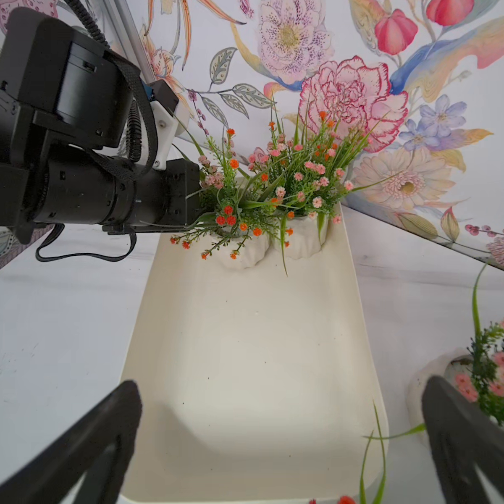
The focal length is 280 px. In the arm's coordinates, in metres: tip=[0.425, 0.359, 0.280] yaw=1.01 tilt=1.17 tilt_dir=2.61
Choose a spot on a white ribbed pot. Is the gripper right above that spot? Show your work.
White ribbed pot: pixel (306, 238)
Spot straight below the gripper: (293, 469)
Error right in the image ~ 0.026 m
Error up in the image ~ 0.238 m
Image right, in the arm's axes = (cos(yaw), sin(yaw)) = (cos(1.01), sin(1.01)) = (0.532, 0.847)
Image up, in the arm's axes = (-sin(yaw), cos(yaw)) = (-0.847, 0.532)
Move = error right * image right + error up * image up = 0.026 * (0.532, 0.847) + 0.238 * (-0.847, 0.532) = (-0.188, 0.149) m
Target = tip + move = (0.425, 0.359) + (-0.188, 0.149) = (0.237, 0.508) m
Length of the move = sqrt((-0.188)**2 + 0.149**2) = 0.240 m
Lined up (within 0.02 m)? 0.240 >= 0.02, so no
